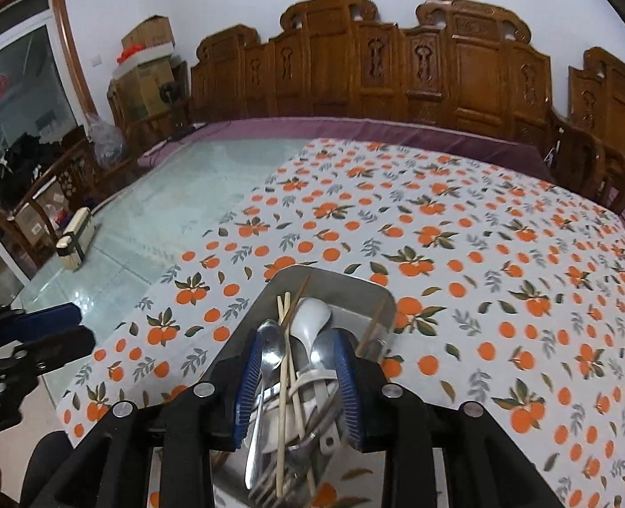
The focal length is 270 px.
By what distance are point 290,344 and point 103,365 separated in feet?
0.853

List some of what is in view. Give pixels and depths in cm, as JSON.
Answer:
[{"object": "steel tray", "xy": [346, 282], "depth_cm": 25.5}, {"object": "small wooden block", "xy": [76, 237], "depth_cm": 44.6}, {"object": "white ceramic spoon", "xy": [310, 315], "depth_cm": 25.8}]

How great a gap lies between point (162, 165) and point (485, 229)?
0.914 meters

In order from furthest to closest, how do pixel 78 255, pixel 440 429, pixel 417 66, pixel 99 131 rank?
pixel 99 131 > pixel 417 66 > pixel 78 255 > pixel 440 429

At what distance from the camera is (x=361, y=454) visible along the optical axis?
177 millimetres

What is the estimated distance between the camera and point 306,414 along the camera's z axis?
0.668ft

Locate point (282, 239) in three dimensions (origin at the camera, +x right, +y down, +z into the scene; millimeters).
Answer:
(-43, -20, 386)

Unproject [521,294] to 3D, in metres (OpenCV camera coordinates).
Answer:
(0.257, 0.045, 0.261)

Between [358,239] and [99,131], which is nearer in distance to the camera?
[358,239]

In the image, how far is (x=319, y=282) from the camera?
0.271 m

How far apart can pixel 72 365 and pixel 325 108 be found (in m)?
1.392

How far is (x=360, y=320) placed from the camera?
26.9 cm

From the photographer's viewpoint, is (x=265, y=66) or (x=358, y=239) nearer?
(x=358, y=239)

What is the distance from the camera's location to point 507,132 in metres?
0.858

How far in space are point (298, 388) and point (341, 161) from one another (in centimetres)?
47.7

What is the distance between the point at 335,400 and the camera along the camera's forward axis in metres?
0.198

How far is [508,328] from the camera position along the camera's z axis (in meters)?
0.235

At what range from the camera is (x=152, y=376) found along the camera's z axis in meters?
0.248
